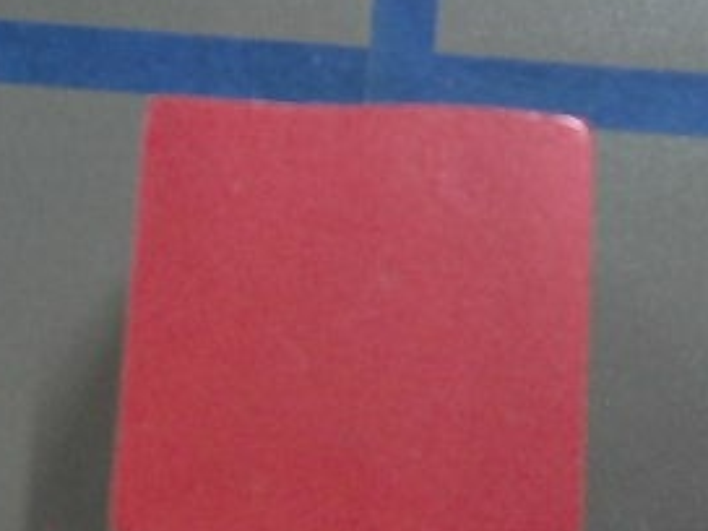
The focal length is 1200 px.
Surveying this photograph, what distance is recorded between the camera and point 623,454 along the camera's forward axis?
0.589 feet

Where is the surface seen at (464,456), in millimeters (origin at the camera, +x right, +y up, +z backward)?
(12, -20, -127)

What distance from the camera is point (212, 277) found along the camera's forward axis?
130mm

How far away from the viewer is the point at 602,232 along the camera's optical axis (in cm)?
18.5

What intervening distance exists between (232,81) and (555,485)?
88 millimetres

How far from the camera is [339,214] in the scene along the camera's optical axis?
5.18 inches

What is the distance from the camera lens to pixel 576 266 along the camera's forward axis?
13.2 cm

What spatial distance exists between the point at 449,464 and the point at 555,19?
8.9 centimetres

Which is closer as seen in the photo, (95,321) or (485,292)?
(485,292)

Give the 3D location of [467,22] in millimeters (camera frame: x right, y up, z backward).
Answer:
(17, 37, -190)

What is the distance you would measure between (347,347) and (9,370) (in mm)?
71

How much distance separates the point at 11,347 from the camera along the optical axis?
0.178 meters

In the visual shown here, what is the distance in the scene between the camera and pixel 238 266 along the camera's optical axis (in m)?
0.130

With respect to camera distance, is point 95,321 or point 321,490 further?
point 95,321

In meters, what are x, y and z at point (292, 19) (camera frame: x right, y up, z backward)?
(-0.010, 0.038, -0.189)

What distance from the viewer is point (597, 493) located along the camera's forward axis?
0.178 m

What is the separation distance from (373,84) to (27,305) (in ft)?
0.206

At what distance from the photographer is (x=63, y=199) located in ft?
0.598

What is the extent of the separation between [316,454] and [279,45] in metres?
0.082

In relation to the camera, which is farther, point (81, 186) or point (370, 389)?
point (81, 186)
